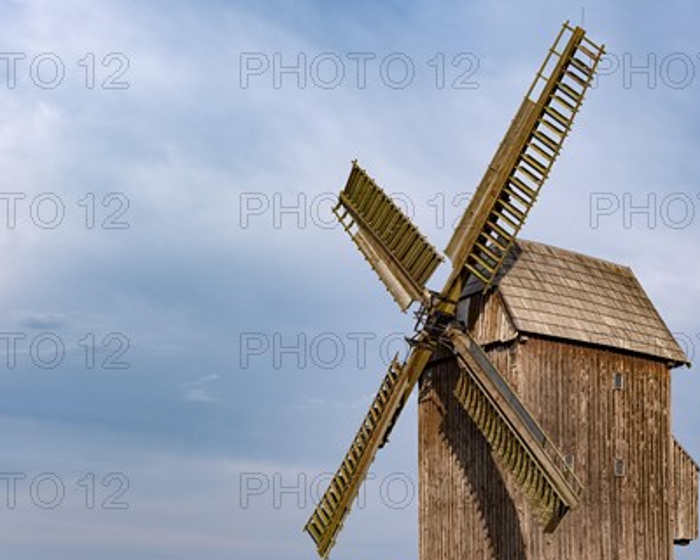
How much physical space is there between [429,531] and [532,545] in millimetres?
4286

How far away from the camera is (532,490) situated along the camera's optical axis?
27.1 metres

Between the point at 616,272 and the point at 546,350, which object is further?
the point at 616,272

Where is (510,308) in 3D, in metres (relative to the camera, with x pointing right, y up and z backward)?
(4.30, -0.77, -30.06)

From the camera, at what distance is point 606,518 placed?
30.6 m

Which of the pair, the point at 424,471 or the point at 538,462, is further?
the point at 424,471

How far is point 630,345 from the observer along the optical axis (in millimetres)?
31994

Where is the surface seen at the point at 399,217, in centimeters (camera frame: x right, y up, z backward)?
(143, 177, -3223)

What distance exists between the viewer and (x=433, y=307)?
3075 centimetres

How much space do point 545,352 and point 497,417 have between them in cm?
281

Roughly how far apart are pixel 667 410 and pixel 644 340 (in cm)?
219

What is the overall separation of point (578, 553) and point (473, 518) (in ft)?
10.1

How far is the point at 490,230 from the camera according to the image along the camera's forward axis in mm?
30503

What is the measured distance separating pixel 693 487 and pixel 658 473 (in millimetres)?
2051

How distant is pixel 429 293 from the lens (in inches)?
1213

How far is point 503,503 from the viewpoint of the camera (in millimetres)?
29931

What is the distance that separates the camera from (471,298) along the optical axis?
3193cm

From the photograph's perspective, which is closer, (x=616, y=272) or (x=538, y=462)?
(x=538, y=462)

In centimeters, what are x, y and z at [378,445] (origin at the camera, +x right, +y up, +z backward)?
(81, -462, -3135)

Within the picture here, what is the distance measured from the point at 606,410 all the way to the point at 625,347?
1966mm

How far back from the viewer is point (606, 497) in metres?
30.7
